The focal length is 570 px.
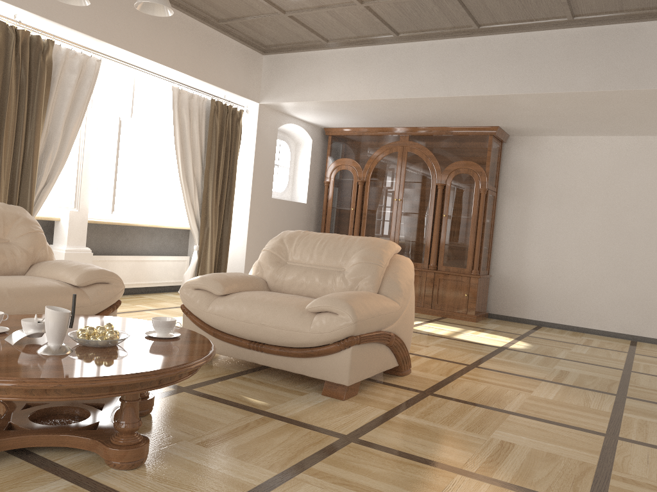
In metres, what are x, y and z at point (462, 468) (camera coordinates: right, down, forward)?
(0.55, 0.91, 2.32)

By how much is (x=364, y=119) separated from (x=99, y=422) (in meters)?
5.37

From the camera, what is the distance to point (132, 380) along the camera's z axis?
6.05ft

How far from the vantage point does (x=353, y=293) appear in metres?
3.31

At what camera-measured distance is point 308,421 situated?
2.72 meters

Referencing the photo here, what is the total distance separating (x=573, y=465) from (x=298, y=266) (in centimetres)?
210

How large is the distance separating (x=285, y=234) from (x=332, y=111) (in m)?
2.88

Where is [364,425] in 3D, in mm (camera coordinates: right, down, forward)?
(174, 864, 2730)

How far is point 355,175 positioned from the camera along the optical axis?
7.54 metres

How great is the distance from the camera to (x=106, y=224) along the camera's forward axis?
5.98 metres

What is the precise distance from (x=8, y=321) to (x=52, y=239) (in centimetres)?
327

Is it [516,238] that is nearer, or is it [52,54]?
[52,54]

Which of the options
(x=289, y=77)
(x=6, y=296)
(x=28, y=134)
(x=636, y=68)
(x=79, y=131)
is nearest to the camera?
(x=6, y=296)

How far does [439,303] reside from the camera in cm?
691

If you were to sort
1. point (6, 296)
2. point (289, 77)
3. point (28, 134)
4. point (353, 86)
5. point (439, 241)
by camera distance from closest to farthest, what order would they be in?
1. point (6, 296)
2. point (28, 134)
3. point (353, 86)
4. point (289, 77)
5. point (439, 241)

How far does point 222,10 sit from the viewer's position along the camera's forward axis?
5396mm

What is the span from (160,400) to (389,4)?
3.77 metres

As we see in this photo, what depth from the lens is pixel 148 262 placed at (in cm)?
638

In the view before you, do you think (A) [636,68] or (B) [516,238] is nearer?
(A) [636,68]

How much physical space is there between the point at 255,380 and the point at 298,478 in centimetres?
130

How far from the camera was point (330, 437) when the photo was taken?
8.32ft

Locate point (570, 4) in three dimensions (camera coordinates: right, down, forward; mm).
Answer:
(1933, -1933, 4554)

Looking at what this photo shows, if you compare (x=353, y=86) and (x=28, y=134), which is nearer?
(x=28, y=134)
